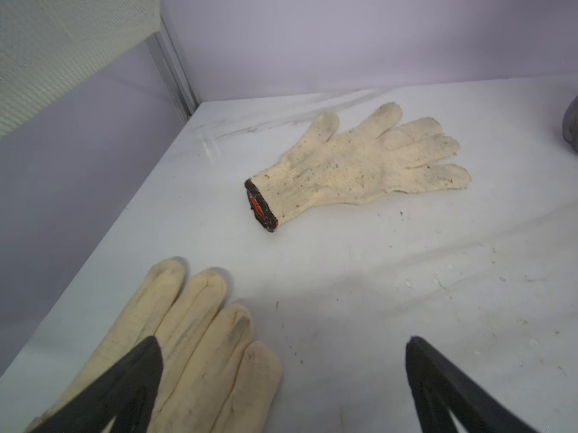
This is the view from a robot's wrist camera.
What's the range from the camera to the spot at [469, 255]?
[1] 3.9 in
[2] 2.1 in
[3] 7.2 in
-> 3
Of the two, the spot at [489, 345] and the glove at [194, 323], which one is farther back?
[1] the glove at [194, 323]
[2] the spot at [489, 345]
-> 1
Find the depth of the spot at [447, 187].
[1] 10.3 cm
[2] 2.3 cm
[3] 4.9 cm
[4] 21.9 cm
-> 4
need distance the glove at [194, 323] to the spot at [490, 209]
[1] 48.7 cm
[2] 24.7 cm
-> 2
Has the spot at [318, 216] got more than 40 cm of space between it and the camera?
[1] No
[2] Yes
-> 1
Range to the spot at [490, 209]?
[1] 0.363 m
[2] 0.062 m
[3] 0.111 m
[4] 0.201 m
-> 4
